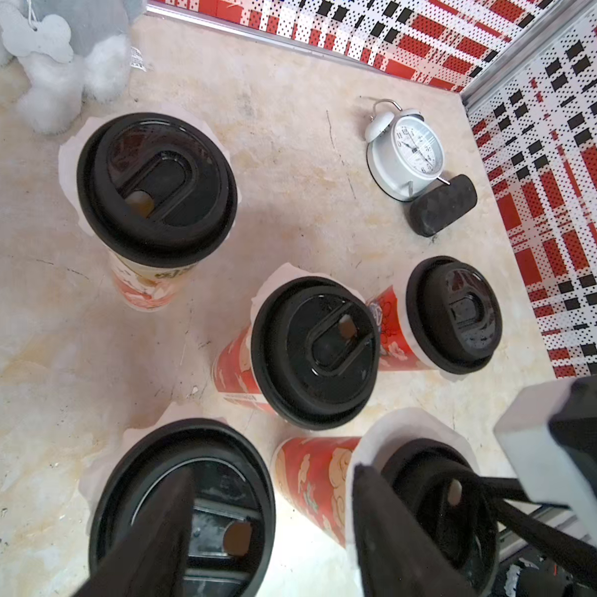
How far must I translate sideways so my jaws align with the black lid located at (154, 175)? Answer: left by 64 millimetres
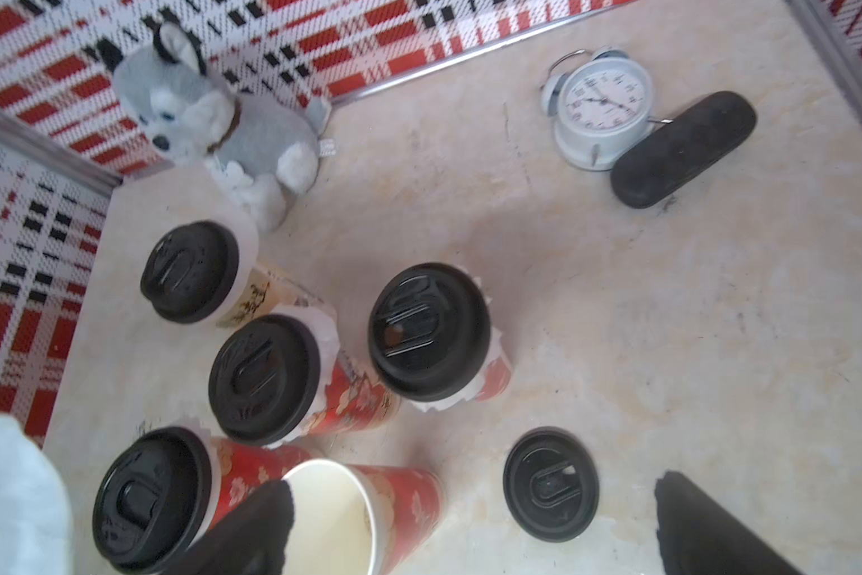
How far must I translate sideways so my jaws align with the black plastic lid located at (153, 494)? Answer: left by 224 millimetres
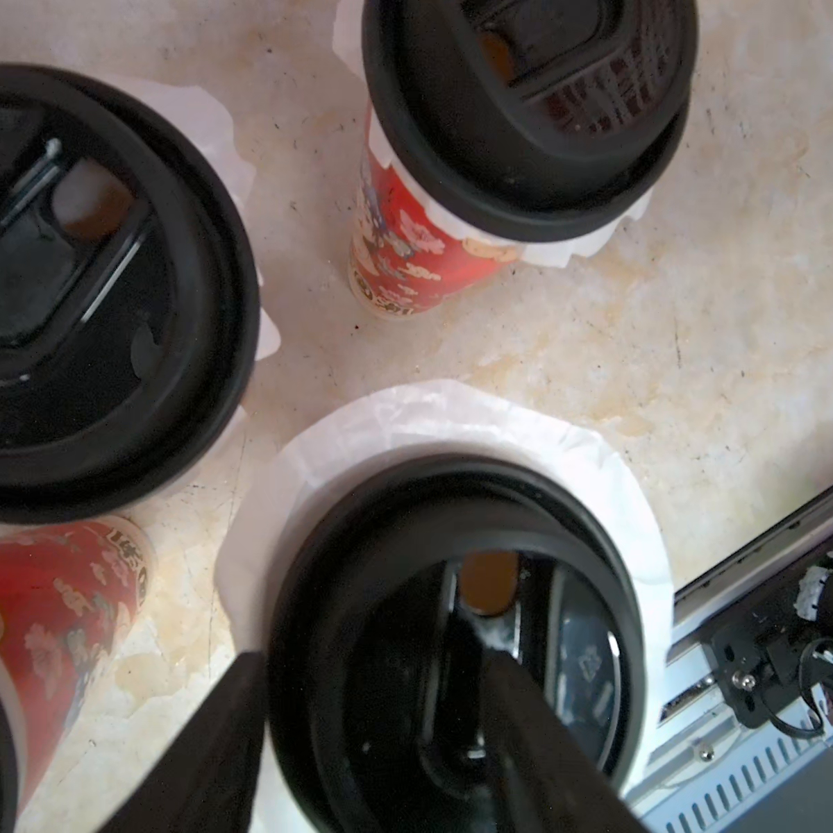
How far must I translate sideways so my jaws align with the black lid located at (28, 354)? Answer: left by 64 millimetres
